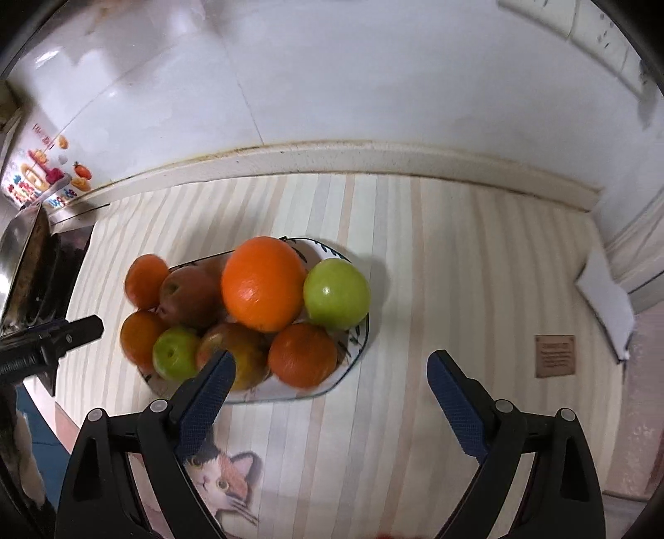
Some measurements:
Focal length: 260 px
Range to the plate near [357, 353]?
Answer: Approximately 20.9 centimeters.
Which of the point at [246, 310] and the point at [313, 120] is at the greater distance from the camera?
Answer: The point at [313, 120].
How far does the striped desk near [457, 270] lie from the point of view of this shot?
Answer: Approximately 25.4 centimeters.
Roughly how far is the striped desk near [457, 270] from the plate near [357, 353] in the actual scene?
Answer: Approximately 14.2 centimeters.
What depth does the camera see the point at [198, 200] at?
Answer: Approximately 34.4 centimeters.
